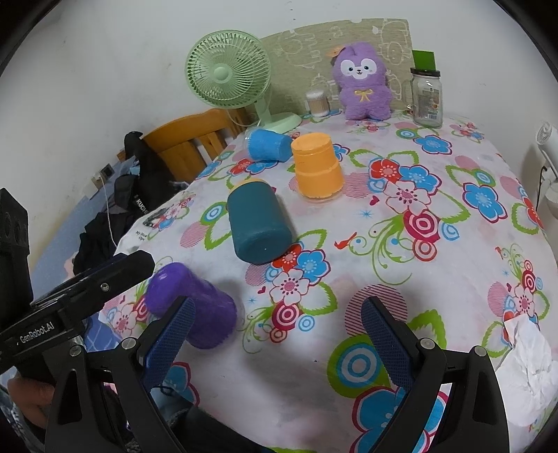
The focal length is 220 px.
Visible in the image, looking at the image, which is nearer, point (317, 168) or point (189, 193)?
point (317, 168)

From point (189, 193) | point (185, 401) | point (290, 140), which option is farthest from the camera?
point (189, 193)

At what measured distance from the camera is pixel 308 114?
58.8cm

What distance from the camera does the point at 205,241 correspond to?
31.6cm

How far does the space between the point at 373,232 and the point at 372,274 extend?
0.180ft

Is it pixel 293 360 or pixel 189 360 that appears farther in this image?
pixel 189 360

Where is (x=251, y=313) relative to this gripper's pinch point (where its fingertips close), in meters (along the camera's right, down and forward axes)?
(-0.028, 0.041, 0.082)

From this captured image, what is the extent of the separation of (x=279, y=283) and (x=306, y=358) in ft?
0.285

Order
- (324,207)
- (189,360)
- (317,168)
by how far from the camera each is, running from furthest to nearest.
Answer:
(324,207) → (317,168) → (189,360)

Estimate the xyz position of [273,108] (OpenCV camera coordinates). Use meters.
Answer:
(-0.014, -0.429, 0.613)

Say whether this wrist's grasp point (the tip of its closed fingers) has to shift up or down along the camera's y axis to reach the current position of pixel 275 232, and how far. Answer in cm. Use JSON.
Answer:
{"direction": "up", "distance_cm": 4.3}

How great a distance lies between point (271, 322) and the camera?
19.8 cm

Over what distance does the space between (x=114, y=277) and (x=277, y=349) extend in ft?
0.485

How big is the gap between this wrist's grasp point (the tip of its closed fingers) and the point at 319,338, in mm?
77

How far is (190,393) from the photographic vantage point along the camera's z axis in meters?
0.163

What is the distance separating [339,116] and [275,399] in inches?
24.33

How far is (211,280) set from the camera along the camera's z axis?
25.9 cm

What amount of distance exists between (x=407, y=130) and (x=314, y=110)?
0.285 metres

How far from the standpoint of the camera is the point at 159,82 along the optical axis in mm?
603

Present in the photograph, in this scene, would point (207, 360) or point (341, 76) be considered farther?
point (341, 76)

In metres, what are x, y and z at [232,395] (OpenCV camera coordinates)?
(-0.042, 0.145, 0.155)

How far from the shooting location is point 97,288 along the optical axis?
8.5cm

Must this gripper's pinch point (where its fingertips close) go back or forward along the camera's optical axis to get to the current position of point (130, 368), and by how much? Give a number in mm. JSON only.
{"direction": "back", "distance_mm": 78}

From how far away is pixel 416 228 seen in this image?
0.694ft

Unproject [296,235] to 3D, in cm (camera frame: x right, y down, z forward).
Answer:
(2.3, -0.3, 26.5)

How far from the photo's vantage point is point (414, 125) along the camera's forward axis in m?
0.378

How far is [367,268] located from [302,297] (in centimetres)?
7.3
